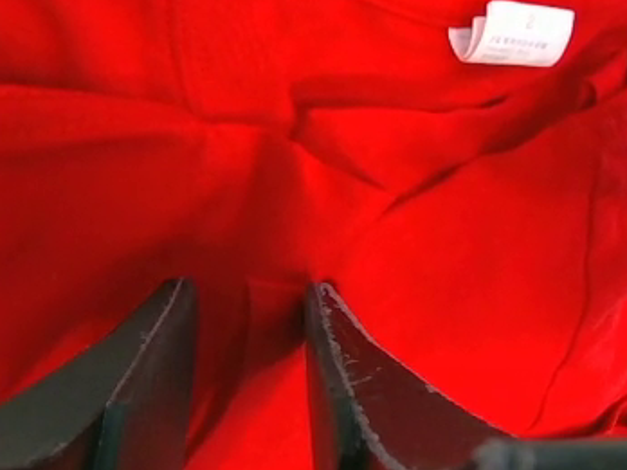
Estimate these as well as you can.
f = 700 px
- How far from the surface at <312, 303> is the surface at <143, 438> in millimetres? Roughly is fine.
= 50
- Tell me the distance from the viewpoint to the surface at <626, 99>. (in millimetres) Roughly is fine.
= 196
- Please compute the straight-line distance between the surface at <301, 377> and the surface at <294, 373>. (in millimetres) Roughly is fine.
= 3
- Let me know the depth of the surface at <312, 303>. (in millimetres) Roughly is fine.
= 133
